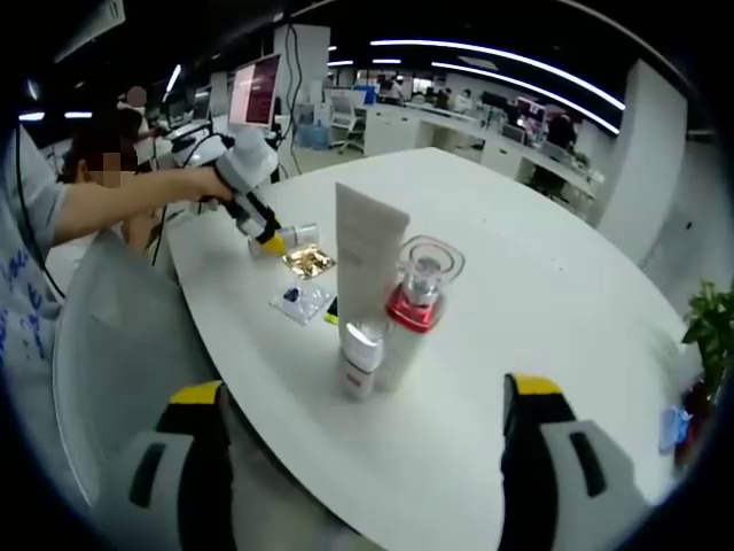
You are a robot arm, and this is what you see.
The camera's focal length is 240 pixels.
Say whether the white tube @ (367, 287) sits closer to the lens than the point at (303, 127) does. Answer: yes
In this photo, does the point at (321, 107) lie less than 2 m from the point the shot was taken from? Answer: no
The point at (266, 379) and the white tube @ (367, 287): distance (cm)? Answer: 16 cm
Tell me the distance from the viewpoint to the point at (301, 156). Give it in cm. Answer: 292 cm
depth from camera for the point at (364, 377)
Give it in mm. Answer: 176 mm
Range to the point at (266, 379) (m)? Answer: 0.23 m
